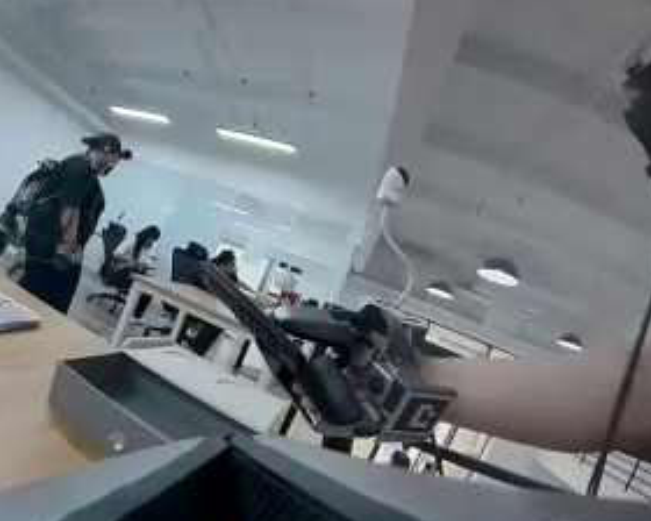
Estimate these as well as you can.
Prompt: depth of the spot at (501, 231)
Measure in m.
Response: 5.992

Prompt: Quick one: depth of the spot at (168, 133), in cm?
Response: 547.4

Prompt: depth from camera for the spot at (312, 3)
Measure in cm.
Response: 305.1

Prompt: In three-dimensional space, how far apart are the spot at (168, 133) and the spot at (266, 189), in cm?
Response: 203.6

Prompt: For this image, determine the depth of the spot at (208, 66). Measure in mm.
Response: 4558

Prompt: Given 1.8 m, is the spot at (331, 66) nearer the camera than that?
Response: No.

